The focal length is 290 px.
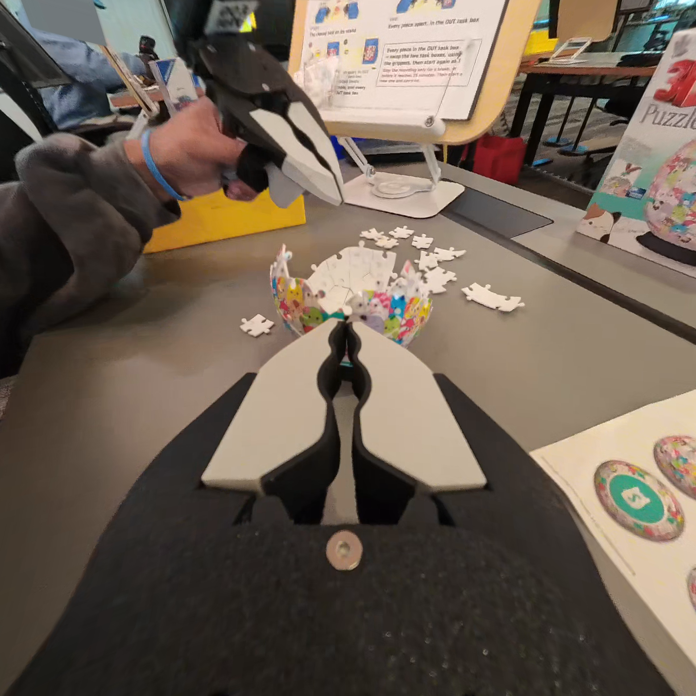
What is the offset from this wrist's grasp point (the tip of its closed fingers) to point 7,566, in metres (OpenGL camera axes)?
(-0.211, -0.146, -0.038)

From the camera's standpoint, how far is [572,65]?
5.608ft

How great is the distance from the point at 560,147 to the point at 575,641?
3.987 metres

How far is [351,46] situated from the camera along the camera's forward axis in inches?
16.09

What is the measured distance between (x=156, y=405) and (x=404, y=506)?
26.3cm

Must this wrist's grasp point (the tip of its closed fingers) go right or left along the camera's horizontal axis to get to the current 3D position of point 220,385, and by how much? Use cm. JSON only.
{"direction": "left", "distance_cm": 11.7}

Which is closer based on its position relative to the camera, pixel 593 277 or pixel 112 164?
pixel 112 164

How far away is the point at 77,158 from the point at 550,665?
419 millimetres

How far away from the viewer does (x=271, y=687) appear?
0.036 m

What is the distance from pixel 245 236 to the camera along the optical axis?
0.478 metres

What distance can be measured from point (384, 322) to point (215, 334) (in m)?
0.211

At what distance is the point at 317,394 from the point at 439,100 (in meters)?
0.446

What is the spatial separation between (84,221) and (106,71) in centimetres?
219.8

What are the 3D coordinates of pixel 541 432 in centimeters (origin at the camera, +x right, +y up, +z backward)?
(14.3, -6.2, -21.6)

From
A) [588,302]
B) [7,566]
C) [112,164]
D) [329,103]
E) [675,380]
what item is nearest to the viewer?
[7,566]

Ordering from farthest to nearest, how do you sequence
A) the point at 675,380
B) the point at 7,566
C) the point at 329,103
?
1. the point at 329,103
2. the point at 675,380
3. the point at 7,566

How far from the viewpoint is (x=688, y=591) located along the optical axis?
15.1 cm

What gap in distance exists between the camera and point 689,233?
0.313 m

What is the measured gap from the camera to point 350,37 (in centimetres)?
40.8

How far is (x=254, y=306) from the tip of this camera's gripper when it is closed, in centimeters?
23.6

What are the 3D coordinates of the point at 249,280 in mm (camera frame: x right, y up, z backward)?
(-131, 90, -388)

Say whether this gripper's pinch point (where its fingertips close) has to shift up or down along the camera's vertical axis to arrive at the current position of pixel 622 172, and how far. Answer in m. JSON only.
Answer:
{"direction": "up", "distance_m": 0.196}

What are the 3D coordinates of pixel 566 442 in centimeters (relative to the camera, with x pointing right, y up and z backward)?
(15.6, -6.8, -20.9)

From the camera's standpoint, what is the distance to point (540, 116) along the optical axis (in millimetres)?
2223

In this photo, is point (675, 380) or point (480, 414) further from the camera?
point (675, 380)

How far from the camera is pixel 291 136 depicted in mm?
239

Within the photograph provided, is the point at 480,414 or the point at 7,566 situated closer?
the point at 480,414
